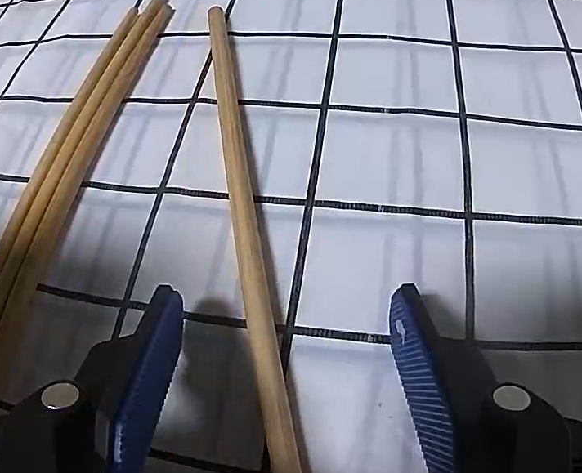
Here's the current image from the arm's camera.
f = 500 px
### Find the distance between the spot at (332, 77) and the camera. I need it in cm. A rough figure will do. Number only.
17

### Give me the depth of the spot at (370, 274). I need it in cm. A rough figure will do. Number only.
13

### Is the spot at (485, 320) out past 21 cm from the camera? Answer yes or no.
no

### is the camera less than 7 cm away from the spot at (253, 263)
Answer yes or no.
no

### Under 40 cm from the camera, the spot at (416, 37)? Answer yes or no.
yes

